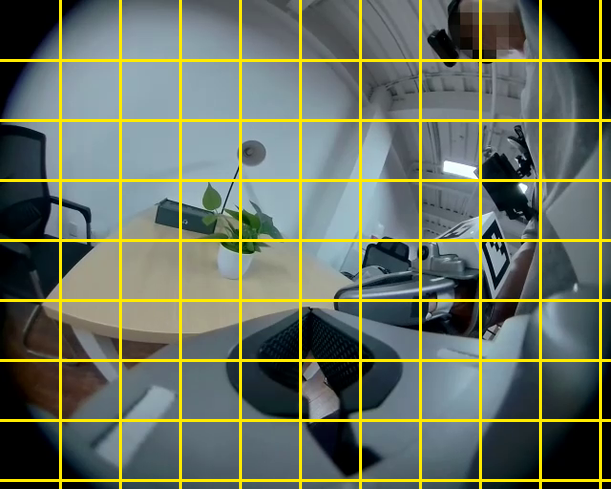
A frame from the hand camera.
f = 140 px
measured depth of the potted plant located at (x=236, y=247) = 35.4cm
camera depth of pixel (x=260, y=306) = 30.4cm
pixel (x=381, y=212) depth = 237.1cm
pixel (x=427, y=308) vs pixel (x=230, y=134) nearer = pixel (x=427, y=308)
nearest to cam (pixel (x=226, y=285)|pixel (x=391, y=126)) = pixel (x=226, y=285)
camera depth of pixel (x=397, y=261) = 129.4cm
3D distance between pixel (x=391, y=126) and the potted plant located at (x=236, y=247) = 230.9cm
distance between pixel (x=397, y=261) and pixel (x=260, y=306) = 141.2cm
